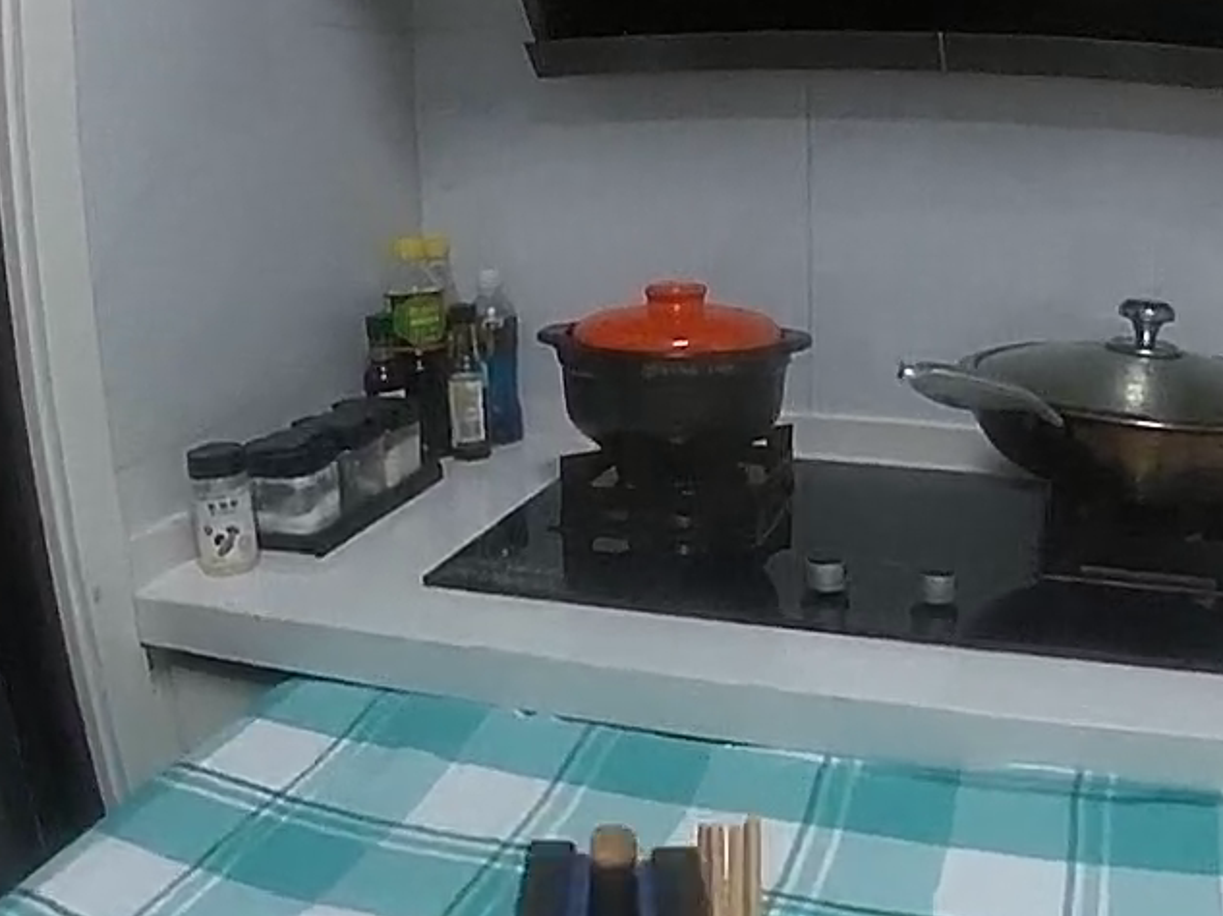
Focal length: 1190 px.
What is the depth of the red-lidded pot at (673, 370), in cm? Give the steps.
Real size ≈ 20.2 cm
Edge pixels: (561, 366), (789, 361)
Apparent size = √((789 − 561)² + (366 − 361)²) = 228 px
Distance from the camera = focal length × real size / apparent size = 1190 × 20.2 / 228 = 105.4 cm
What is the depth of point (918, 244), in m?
1.213
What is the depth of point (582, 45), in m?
1.180
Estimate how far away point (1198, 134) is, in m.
1.059
